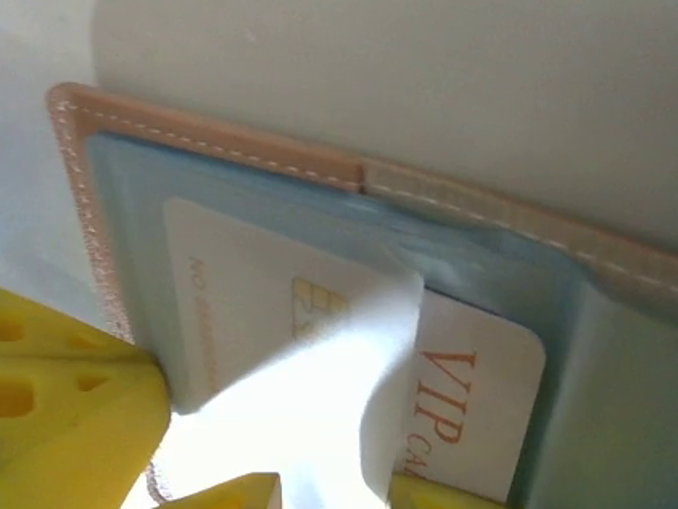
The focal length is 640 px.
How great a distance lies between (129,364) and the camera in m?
0.111

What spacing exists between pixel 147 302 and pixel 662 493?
3.24 inches

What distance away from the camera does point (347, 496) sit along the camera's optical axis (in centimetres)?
9.8

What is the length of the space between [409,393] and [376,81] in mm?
38

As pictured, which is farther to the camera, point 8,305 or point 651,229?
point 8,305

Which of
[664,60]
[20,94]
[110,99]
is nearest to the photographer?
[664,60]

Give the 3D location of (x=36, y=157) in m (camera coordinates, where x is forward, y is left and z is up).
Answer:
(0.128, 0.062, 0.020)

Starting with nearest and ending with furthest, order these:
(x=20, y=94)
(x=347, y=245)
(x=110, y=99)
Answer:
(x=347, y=245) < (x=110, y=99) < (x=20, y=94)

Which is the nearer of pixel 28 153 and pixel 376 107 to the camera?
pixel 376 107

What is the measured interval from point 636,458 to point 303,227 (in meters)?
0.045

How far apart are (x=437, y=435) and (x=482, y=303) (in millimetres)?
21

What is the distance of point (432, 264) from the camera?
2.77 inches

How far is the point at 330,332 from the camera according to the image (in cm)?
8.4

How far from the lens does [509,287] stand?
2.63 inches

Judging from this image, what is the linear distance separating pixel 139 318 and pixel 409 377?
2.26 inches

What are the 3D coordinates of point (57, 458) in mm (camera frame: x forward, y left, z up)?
(88, 40, -29)

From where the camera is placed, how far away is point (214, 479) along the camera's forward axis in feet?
0.405

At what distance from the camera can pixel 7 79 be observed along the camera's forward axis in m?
0.121

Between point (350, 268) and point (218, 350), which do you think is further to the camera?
point (218, 350)

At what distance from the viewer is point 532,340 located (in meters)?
0.067

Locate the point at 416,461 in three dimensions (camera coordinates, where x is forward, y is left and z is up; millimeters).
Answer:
(85, -10, -28)

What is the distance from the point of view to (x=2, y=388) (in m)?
0.096
